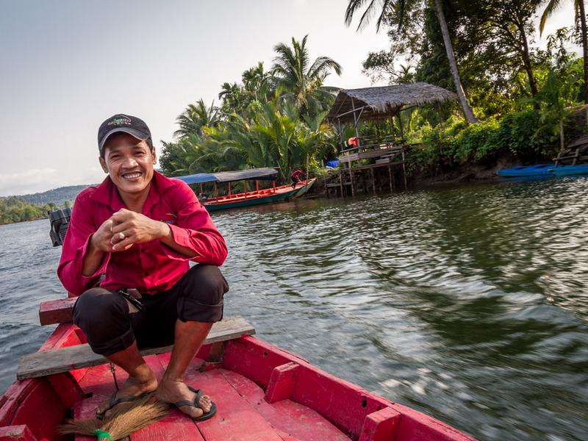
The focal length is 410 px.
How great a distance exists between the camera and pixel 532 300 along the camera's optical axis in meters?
4.11

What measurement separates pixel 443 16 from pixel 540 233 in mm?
13842

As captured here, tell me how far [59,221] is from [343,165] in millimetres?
17287

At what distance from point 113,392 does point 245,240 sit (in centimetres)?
863

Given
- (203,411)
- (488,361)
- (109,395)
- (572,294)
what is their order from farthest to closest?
(572,294)
(488,361)
(109,395)
(203,411)

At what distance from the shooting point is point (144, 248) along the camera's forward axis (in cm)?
202

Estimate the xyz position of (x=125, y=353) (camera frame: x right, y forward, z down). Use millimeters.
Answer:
(-812, 1956, 642)

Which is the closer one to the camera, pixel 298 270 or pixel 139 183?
pixel 139 183

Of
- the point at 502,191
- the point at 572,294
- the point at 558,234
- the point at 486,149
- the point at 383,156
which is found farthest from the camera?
the point at 383,156

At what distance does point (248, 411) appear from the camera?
1943 millimetres

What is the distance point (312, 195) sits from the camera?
79.1ft

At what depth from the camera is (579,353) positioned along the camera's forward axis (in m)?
3.05

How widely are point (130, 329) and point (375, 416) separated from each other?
121 centimetres

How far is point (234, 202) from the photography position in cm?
2261

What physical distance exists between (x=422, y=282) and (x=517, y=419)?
274 centimetres

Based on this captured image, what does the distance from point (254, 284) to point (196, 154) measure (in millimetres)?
27196

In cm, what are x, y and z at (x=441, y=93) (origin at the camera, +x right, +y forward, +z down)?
(659, 1817, -567)

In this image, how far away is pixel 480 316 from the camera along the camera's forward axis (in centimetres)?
395

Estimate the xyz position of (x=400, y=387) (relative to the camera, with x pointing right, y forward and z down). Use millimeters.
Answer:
(771, 2930, 1205)

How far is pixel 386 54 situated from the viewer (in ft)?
81.1

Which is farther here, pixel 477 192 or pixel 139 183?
pixel 477 192

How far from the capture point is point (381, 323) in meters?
4.09

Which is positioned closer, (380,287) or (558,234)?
(380,287)
